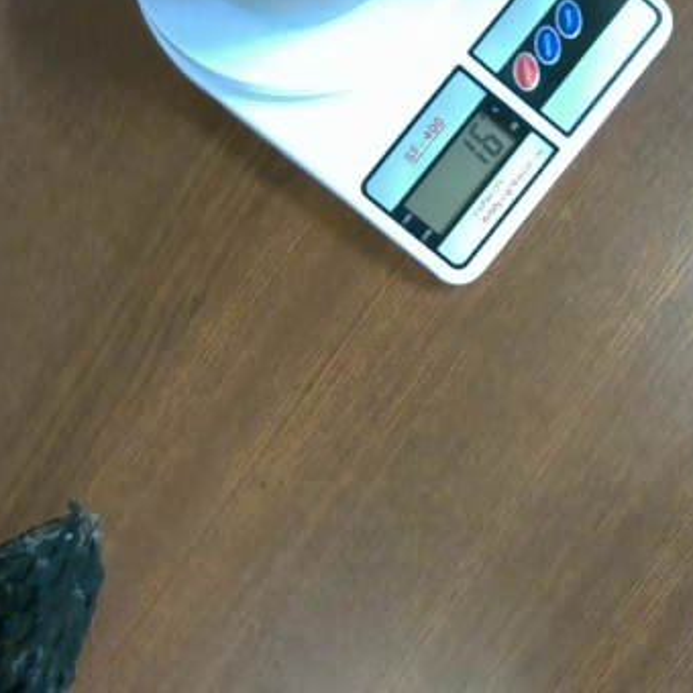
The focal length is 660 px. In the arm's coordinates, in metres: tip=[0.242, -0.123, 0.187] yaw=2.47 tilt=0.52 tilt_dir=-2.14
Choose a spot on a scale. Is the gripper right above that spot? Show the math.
Scale: pixel (433, 94)
Where the gripper would land: (442, 433)
Offset right in the image ~ -0.005 m
Offset up in the image ~ 0.143 m
Image right, in the arm's axes = (cos(yaw), sin(yaw)) = (cos(2.47), sin(2.47)) = (-0.783, 0.622)
Image up, in the arm's axes = (-sin(yaw), cos(yaw)) = (-0.622, -0.783)
Move = offset right * image right + offset up * image up = -0.005 * (-0.783, 0.622) + 0.143 * (-0.622, -0.783) = (-0.085, -0.115) m
New position = tip + move = (0.242, -0.123) + (-0.085, -0.115) = (0.157, -0.238) m
Distance to move = sqrt((-0.085)**2 + (-0.115)**2) = 0.143 m
Lined up (within 0.02 m)? 0.143 >= 0.02, so no
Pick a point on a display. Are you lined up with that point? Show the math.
Display: pixel (484, 143)
Where the gripper would land: (442, 433)
Offset right in the image ~ 0.017 m
Offset up in the image ~ 0.123 m
Image right, in the arm's axes = (cos(yaw), sin(yaw)) = (cos(2.47), sin(2.47)) = (-0.783, 0.622)
Image up, in the arm's axes = (-sin(yaw), cos(yaw)) = (-0.622, -0.783)
Move = offset right * image right + offset up * image up = 0.017 * (-0.783, 0.622) + 0.123 * (-0.622, -0.783) = (-0.090, -0.086) m
New position = tip + move = (0.242, -0.123) + (-0.090, -0.086) = (0.152, -0.209) m
Distance to move = sqrt((-0.090)**2 + (-0.086)**2) = 0.124 m
Lined up (within 0.02 m)? 0.124 >= 0.02, so no
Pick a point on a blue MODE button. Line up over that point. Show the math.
Blue MODE button: pixel (569, 19)
Where the gripper would land: (442, 433)
Offset right in the image ~ 0.054 m
Offset up in the image ~ 0.177 m
Image right, in the arm's axes = (cos(yaw), sin(yaw)) = (cos(2.47), sin(2.47)) = (-0.783, 0.622)
Image up, in the arm's axes = (-sin(yaw), cos(yaw)) = (-0.622, -0.783)
Move = offset right * image right + offset up * image up = 0.054 * (-0.783, 0.622) + 0.177 * (-0.622, -0.783) = (-0.152, -0.105) m
New position = tip + move = (0.242, -0.123) + (-0.152, -0.105) = (0.090, -0.228) m
Distance to move = sqrt((-0.152)**2 + (-0.105)**2) = 0.185 m
Lined up before the move (within 0.02 m)? 0.185 >= 0.02, so no
